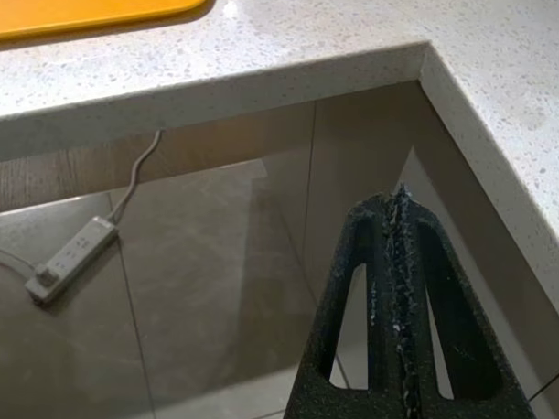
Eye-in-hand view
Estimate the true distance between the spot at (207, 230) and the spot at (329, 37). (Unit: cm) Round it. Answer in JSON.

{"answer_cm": 95}

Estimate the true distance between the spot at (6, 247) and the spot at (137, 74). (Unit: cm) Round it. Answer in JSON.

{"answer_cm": 103}

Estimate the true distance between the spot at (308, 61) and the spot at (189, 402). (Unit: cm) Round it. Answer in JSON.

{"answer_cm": 87}

